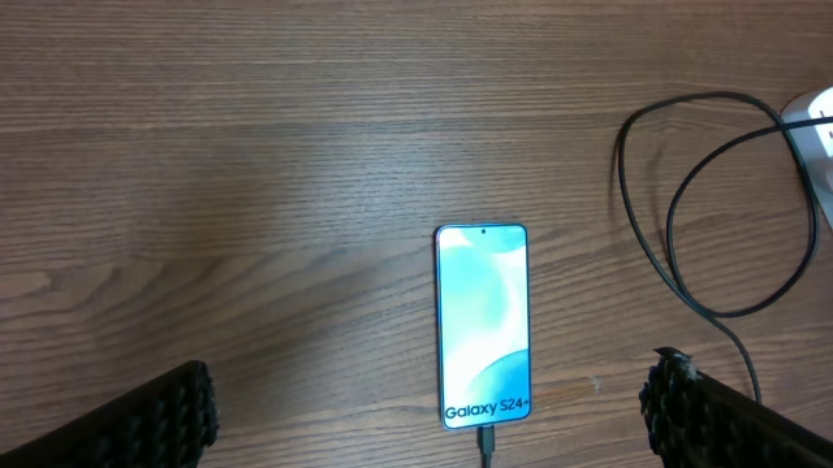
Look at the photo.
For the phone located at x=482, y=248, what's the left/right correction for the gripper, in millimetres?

Right 50 millimetres

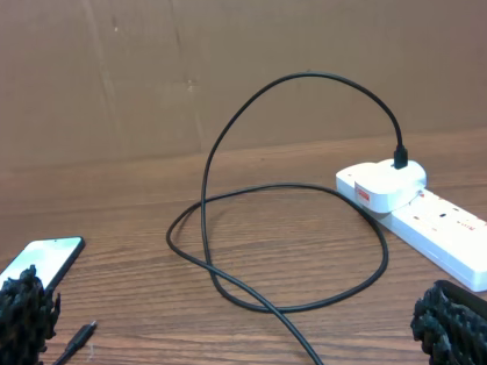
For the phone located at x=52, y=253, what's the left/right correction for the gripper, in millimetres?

Left 223 millimetres

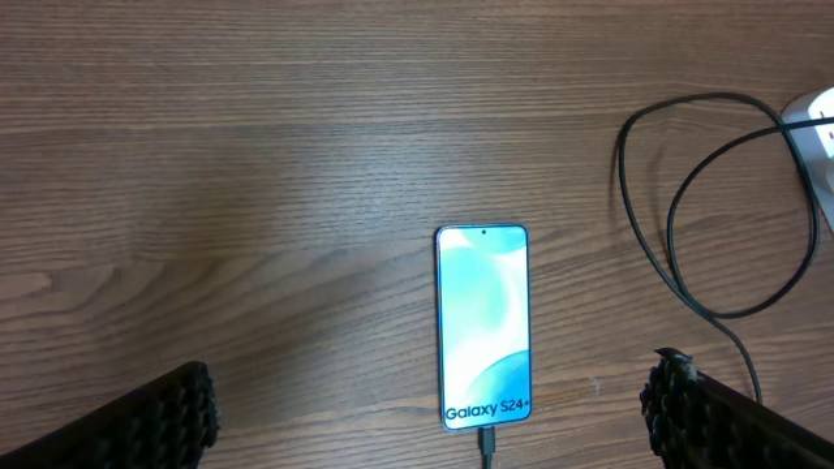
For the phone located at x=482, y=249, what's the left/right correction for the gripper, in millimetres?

Right 50 millimetres

